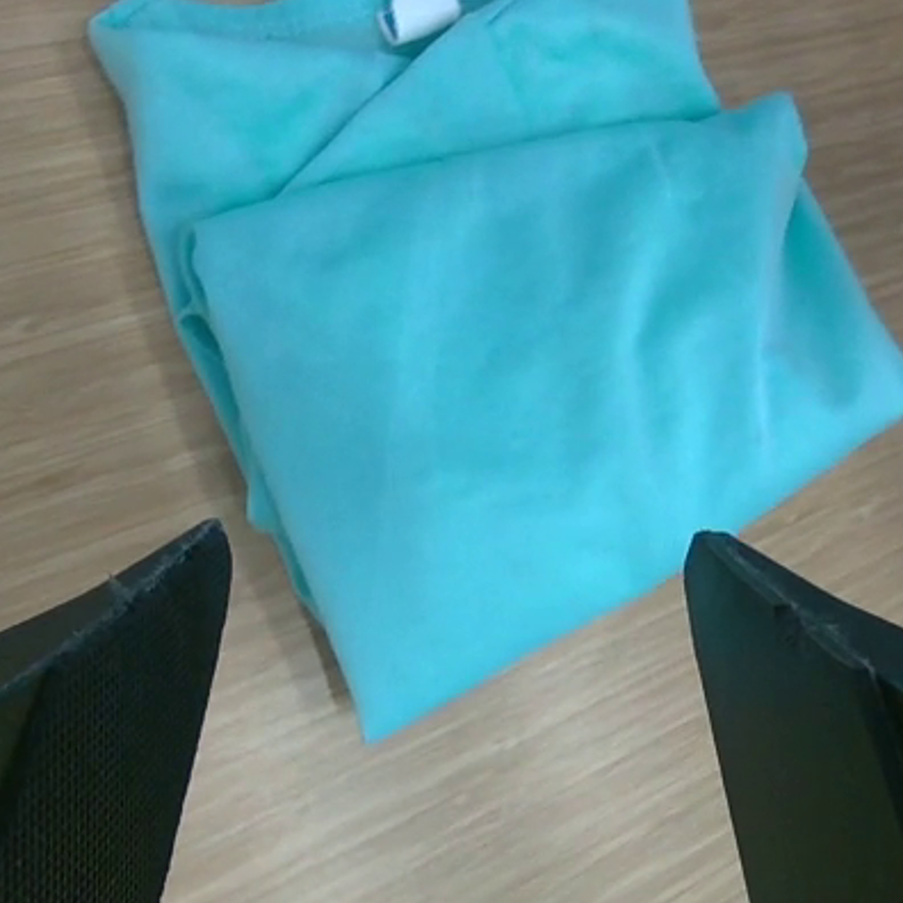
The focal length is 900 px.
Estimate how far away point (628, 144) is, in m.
0.300
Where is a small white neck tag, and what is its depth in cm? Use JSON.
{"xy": [418, 12], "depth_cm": 29.2}
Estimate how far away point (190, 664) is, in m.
0.126
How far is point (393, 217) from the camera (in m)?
0.267
